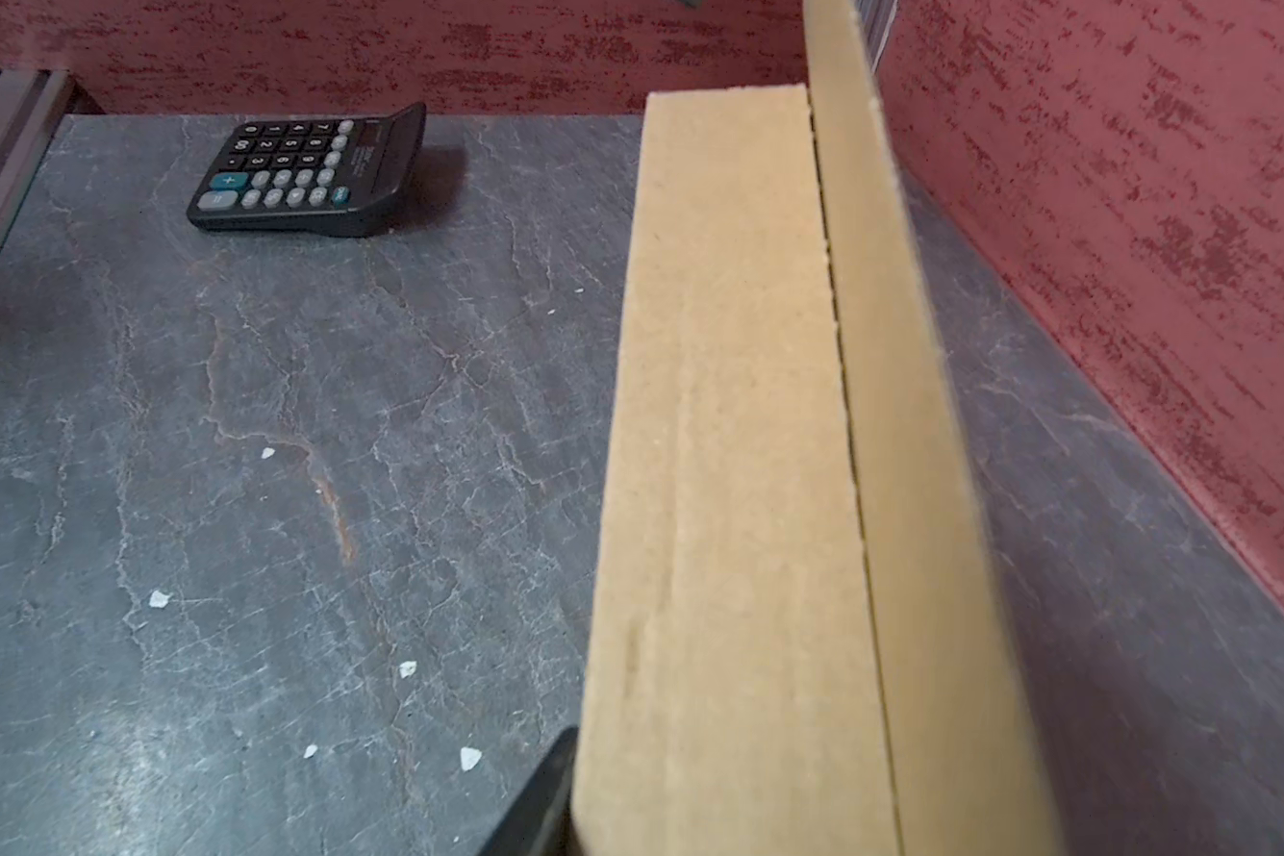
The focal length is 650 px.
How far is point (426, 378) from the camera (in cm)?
39.9
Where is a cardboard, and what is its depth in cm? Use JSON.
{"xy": [812, 806], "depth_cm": 7.0}
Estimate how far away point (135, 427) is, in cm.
34.4
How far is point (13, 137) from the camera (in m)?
0.468
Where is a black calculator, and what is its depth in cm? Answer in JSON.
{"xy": [318, 177], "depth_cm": 45.9}
